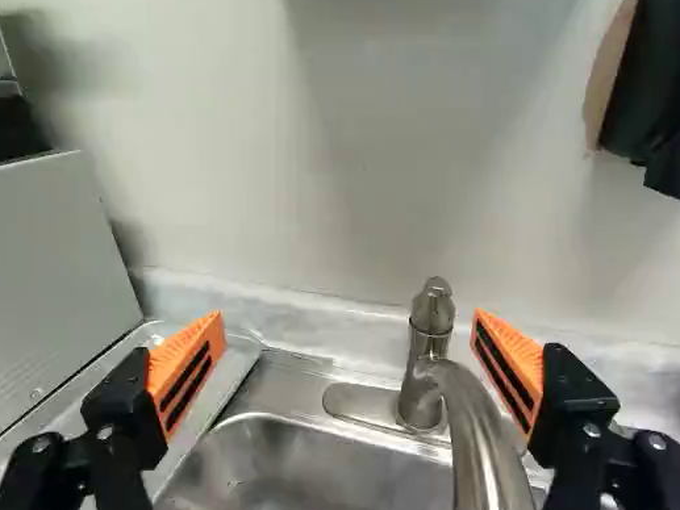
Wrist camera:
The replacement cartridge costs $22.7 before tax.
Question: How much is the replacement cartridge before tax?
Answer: The replacement cartridge costs $22.7 before tax.

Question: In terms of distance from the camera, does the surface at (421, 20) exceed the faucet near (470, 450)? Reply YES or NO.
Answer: YES

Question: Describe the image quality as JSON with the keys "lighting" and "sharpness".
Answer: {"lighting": "soft indoor light with shadows on the wall", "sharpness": "slightly soft"}

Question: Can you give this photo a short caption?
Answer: Robot gripper above a kitchen sink

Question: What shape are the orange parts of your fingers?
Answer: Tapered, like wedges

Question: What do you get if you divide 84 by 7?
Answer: 12

